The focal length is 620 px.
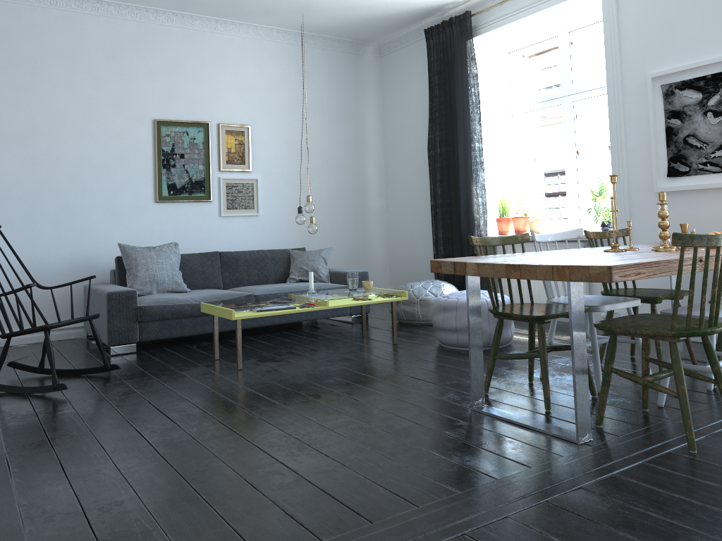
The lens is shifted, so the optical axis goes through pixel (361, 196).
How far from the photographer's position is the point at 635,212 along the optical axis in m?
4.78

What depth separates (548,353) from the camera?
3492 millimetres

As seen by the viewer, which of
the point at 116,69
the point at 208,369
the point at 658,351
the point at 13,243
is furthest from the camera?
the point at 116,69

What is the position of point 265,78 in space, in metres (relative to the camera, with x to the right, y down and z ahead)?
(-1.04, -1.28, 6.75)

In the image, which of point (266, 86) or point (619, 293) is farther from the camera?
point (266, 86)

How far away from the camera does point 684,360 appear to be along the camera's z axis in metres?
3.83

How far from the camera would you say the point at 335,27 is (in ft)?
22.3

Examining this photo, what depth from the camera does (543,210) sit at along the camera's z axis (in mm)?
6137

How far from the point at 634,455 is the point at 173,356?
3273 millimetres

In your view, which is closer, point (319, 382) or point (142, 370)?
point (319, 382)

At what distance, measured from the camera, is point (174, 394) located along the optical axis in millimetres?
3449

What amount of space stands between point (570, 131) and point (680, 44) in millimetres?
1483

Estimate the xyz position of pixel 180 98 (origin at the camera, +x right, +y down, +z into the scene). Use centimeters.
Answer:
(-181, -99, 623)

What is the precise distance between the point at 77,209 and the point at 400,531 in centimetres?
477

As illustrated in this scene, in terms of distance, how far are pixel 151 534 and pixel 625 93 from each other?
4.42 m

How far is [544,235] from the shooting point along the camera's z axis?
12.2ft

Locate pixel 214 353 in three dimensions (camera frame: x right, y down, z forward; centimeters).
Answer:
(-103, 111, 437)

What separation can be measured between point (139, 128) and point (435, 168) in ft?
9.80

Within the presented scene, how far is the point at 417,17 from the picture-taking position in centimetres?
657

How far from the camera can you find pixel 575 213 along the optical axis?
5.80 metres

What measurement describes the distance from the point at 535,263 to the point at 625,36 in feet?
10.0

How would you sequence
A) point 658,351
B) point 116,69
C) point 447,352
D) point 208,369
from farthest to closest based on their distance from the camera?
1. point 116,69
2. point 447,352
3. point 208,369
4. point 658,351
